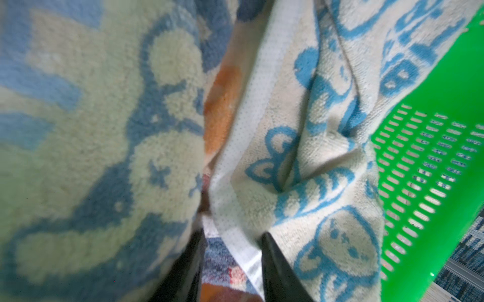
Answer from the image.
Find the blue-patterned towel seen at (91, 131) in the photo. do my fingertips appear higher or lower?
lower
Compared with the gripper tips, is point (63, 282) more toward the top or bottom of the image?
bottom
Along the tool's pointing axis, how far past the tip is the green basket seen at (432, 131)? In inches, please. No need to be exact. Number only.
3
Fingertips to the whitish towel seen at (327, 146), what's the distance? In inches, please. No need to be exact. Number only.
3
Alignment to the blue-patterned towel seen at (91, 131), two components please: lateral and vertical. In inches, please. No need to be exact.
left by 2, then up by 3
